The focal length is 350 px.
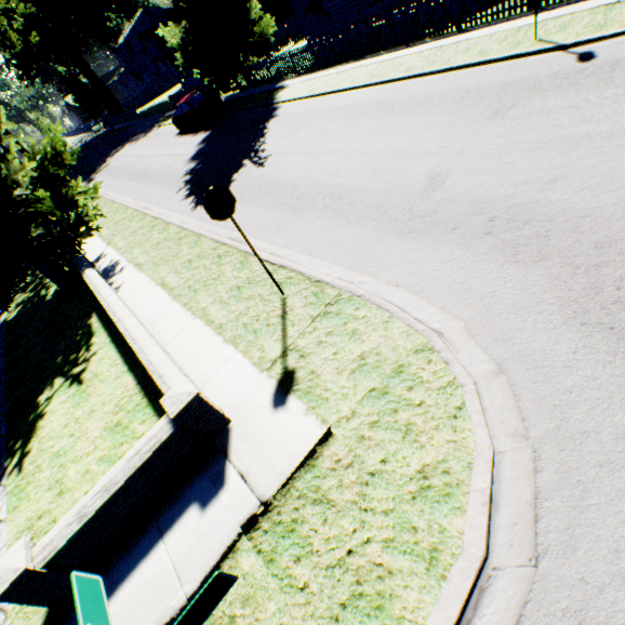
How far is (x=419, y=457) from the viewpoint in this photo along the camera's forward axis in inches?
147

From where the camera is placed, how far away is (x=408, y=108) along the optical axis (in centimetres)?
1021

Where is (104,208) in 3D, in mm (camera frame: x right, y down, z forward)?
(-10835, -5434, 17683)

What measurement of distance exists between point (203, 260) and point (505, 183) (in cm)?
694

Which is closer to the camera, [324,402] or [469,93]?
[324,402]

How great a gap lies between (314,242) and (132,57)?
71933 millimetres

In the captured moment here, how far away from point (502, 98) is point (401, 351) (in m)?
7.51

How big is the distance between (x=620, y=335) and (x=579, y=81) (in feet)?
22.3

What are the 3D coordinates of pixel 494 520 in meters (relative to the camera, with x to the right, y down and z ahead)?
(1.65, 1.89, 3.22)

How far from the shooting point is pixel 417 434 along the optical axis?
3.90m

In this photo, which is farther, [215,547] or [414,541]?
[215,547]

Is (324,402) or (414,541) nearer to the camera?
(414,541)

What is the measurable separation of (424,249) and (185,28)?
2222cm

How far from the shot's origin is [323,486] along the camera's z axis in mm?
3957

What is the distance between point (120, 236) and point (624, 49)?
15.7 m

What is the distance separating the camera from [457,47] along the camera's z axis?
11659 millimetres

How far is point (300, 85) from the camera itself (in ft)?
57.9

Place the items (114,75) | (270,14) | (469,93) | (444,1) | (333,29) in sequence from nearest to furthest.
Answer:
(469,93) → (444,1) → (333,29) → (270,14) → (114,75)

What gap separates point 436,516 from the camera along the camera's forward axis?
335 centimetres

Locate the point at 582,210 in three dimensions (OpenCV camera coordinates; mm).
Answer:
(3948, -1504, 5093)

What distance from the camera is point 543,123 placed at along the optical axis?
272 inches

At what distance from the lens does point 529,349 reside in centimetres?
409

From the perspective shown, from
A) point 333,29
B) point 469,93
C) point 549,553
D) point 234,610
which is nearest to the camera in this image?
point 549,553
